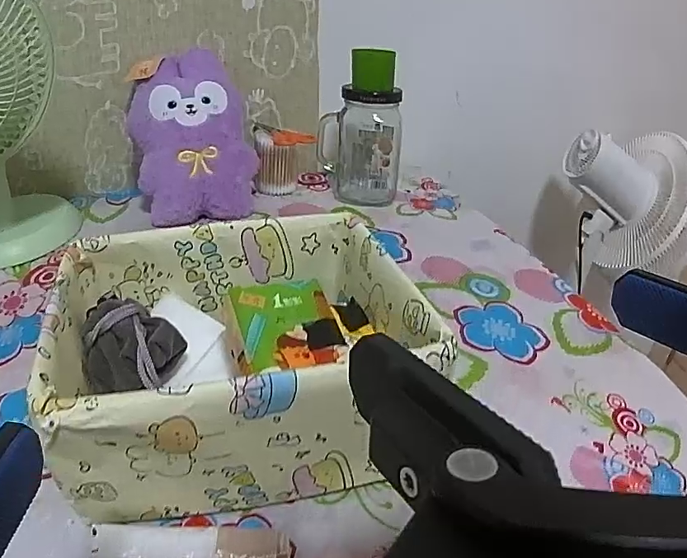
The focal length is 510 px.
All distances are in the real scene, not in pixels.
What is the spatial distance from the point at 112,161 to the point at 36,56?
0.261m

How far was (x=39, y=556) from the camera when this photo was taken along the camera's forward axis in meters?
0.203

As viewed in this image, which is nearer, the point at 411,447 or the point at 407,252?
the point at 411,447

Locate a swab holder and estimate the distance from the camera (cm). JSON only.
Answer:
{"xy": [279, 161], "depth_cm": 61.6}

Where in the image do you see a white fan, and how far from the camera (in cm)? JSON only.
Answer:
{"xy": [647, 194], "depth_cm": 73.1}

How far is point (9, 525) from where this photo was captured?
7.8cm

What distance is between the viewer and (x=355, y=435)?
0.239 m

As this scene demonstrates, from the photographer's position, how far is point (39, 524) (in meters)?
0.219

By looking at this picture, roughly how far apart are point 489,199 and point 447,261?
16.25 inches

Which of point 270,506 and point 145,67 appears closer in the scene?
point 270,506

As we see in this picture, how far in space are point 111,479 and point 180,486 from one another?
0.110 ft

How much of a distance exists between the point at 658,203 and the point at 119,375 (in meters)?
0.820

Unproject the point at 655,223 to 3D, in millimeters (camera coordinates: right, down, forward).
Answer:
(517, -88, 717)

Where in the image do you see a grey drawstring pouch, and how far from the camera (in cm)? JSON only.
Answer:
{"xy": [131, 343], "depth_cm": 25.7}

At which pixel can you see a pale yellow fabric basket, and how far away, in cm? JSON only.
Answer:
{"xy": [226, 442], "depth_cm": 20.8}

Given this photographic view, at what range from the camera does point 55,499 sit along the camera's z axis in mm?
236

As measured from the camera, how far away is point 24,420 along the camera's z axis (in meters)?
0.279

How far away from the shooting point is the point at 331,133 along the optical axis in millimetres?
611

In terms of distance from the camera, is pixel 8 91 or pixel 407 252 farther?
pixel 407 252

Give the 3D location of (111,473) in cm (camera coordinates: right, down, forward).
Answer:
(-10.2, 8.9, 20.1)

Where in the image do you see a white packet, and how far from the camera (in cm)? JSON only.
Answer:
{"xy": [197, 339], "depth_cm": 29.6}

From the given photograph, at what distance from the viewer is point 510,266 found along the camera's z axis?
51.5 cm

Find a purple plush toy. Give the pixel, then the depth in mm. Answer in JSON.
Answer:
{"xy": [190, 141], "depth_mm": 526}
